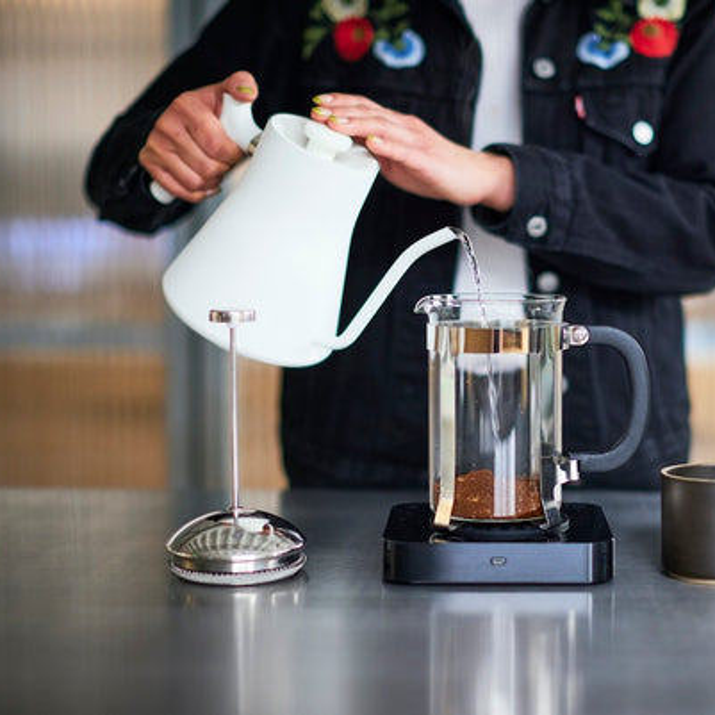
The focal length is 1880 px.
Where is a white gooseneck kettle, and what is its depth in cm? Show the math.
Location: (284, 241)
Endpoints: (255, 359), (316, 123)
Apparent size = sqrt((316 - 255)^2 + (359 - 123)^2) = 244 px
Physical size: about 17.8 cm
Depth = focal length * physical size / apparent size = 1880 * 17.8 / 244 = 137.1 cm
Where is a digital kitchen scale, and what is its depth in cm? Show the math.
Location: (498, 550)
Endpoints: (384, 550), (614, 551)
Apparent size = sqrt((614 - 384)^2 + (551 - 550)^2) = 230 px
Physical size: about 16.3 cm
Depth = focal length * physical size / apparent size = 1880 * 16.3 / 230 = 133.2 cm
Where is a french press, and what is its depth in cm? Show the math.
Location: (510, 407)
Endpoints: (501, 523), (519, 295)
Apparent size = sqrt((519 - 501)^2 + (523 - 295)^2) = 229 px
Physical size: about 16.7 cm
Depth = focal length * physical size / apparent size = 1880 * 16.7 / 229 = 137.1 cm
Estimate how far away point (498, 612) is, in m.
1.275
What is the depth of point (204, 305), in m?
1.380
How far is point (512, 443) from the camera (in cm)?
137.0
